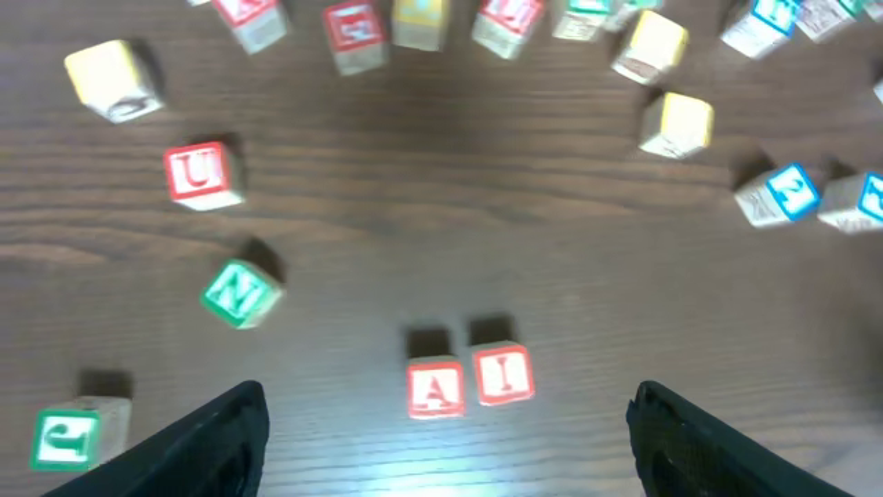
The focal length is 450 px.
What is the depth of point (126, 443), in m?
0.260
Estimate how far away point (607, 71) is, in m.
0.319
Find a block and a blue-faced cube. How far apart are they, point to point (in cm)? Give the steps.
Block: at (108, 73), depth ≈ 25.1 cm
Blue-faced cube: at (777, 199), depth ≈ 28.9 cm
Difference in the image plane ≈ 41.3 cm
Depth difference = 28.9 − 25.1 = 3.8 cm
Distance = √(difference in the image plane² + depth difference²) = √(41.3² + 3.8²) = 41.5 cm
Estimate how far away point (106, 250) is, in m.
0.270
